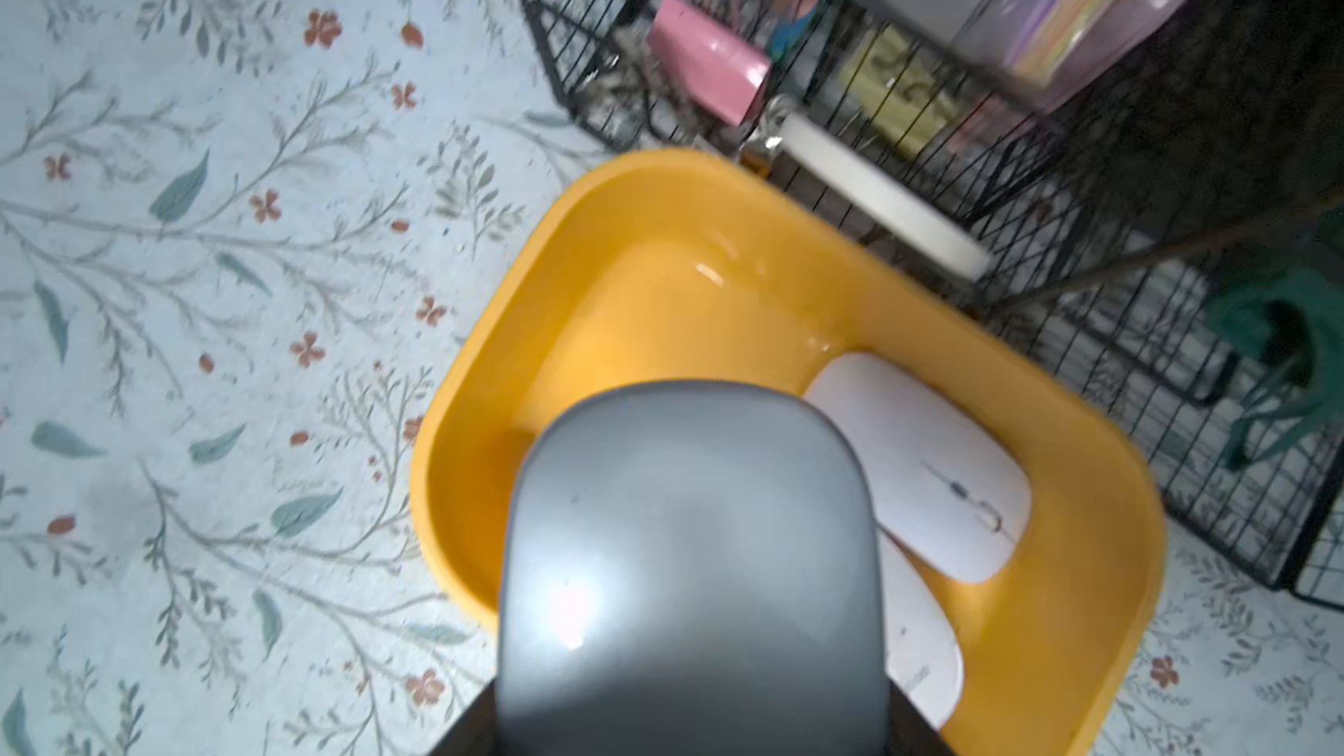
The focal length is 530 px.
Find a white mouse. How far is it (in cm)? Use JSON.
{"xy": [951, 493], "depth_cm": 22.3}
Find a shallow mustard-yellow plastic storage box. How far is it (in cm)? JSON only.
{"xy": [675, 272], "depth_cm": 24.2}
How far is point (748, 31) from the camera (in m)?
0.20
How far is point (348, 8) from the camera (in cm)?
23.6
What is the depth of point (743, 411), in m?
0.07
